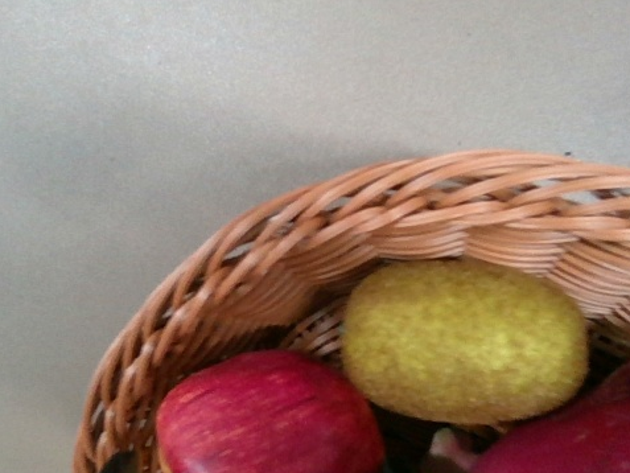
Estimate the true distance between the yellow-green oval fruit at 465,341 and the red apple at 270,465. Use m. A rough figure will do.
about 0.06 m

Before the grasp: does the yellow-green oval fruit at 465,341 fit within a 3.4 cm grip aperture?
no

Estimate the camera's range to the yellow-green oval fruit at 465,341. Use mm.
about 128 mm

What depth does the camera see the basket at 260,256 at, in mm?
about 133 mm

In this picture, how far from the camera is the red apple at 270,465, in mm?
about 129 mm

